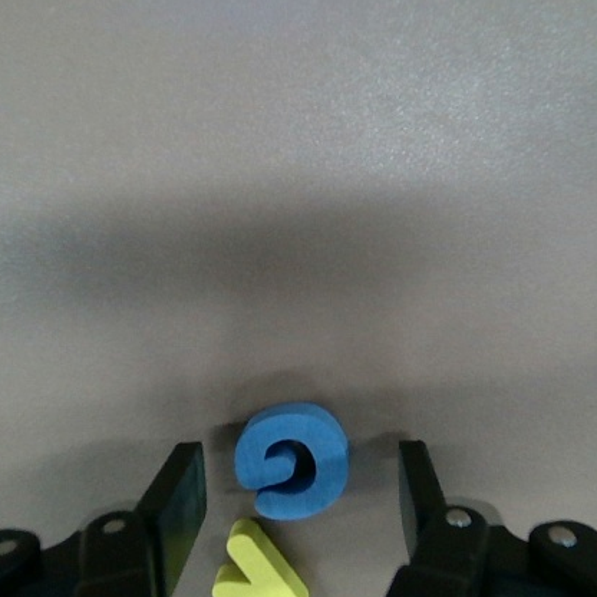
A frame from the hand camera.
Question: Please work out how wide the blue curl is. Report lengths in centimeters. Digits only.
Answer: 3.2

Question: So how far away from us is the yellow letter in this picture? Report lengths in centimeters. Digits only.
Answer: 16.1

